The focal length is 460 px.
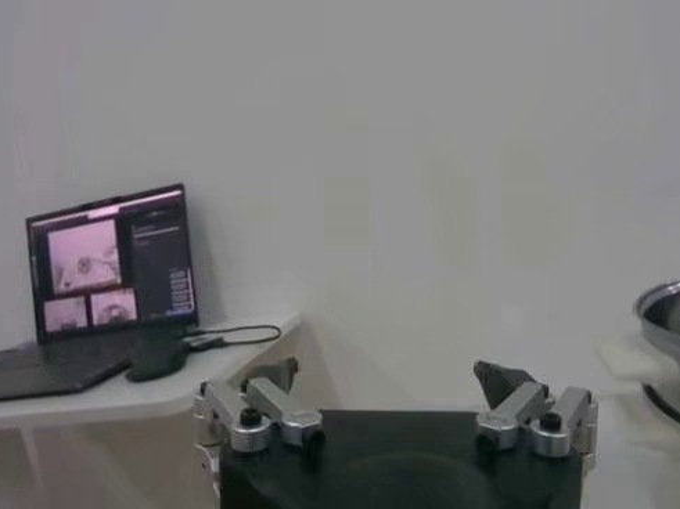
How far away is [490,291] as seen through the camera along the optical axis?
0.70m

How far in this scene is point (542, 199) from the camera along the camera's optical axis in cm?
67.4

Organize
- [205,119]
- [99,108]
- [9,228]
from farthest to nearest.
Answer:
[9,228] > [99,108] > [205,119]

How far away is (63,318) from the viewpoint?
89.3 cm

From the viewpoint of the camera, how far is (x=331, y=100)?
30.04 inches

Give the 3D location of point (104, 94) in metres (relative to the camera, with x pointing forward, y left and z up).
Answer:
(0.894, 0.444, 0.302)

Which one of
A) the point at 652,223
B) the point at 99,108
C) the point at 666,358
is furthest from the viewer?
the point at 99,108

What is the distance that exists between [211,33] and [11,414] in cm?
65.3

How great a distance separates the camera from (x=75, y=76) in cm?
91.0

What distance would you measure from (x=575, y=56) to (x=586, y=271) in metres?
0.32

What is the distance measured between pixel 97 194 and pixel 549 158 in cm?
81.9

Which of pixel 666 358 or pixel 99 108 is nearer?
pixel 666 358

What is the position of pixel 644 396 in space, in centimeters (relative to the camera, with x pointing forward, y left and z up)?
(37.1, -26.1, -12.1)

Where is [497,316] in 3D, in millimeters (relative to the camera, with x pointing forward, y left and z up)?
(702, -249, -96)

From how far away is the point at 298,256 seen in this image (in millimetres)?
794

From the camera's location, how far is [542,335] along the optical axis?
684 millimetres

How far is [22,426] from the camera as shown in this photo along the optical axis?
1.726ft

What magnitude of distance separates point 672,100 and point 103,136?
963 mm

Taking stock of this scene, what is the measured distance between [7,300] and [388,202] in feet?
2.72

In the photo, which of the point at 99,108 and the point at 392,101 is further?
the point at 99,108

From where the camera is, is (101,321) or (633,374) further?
(101,321)

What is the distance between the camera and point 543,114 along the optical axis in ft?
2.19

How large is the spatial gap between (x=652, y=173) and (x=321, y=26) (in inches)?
22.08
